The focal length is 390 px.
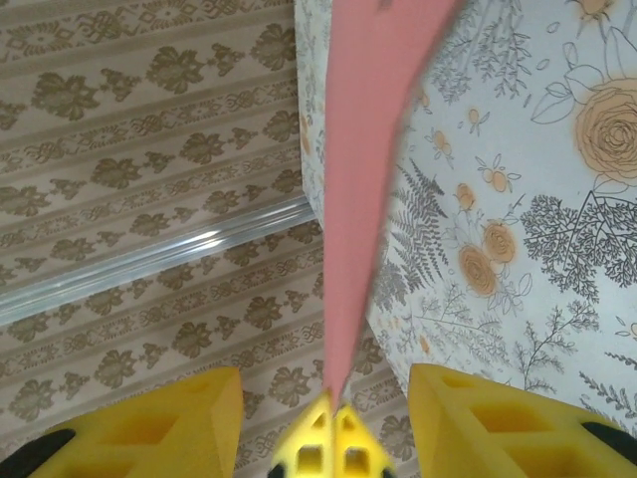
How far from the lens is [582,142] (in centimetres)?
17.3

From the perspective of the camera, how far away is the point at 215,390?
78mm

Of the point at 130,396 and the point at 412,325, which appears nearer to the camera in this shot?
the point at 412,325

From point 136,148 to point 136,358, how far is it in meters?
0.36

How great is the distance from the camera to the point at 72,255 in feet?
2.27

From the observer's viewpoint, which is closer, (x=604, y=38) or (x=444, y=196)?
(x=604, y=38)

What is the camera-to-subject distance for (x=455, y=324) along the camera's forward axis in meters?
0.35

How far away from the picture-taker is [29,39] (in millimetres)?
404

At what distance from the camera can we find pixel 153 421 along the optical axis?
0.07 m

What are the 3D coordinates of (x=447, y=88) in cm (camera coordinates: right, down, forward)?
(8.1, -9.7, 24.8)

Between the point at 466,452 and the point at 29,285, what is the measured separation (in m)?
0.85

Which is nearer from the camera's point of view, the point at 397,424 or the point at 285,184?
the point at 397,424

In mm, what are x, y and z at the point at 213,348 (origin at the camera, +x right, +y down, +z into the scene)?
(-192, 195, 691)

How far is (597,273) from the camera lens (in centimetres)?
18.8

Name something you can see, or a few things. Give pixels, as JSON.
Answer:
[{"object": "pink card", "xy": [363, 149]}]

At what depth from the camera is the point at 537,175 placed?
20.3cm

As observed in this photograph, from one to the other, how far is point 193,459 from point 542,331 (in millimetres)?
239

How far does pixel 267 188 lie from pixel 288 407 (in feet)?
1.31
